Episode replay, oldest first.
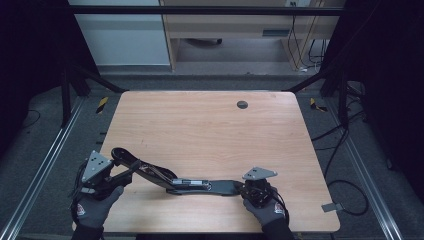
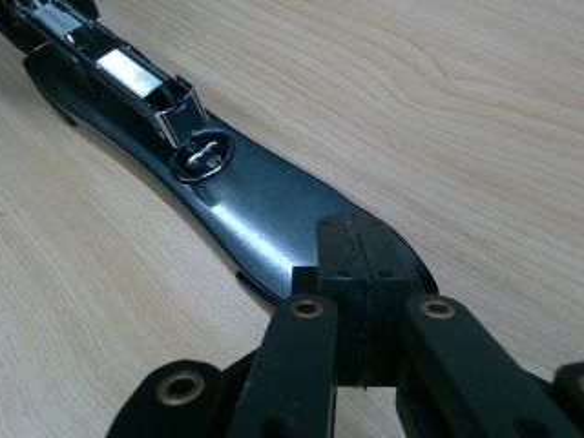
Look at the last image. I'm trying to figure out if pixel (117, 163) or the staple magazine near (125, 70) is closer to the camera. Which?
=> staple magazine near (125, 70)
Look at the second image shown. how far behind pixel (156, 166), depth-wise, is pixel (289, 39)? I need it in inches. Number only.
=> 2.1
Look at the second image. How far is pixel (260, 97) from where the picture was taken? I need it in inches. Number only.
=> 8.1
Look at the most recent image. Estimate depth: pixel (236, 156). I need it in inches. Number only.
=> 6.7
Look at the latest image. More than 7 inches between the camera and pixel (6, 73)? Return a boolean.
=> True
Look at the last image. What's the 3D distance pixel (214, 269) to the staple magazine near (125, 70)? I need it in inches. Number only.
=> 3.5
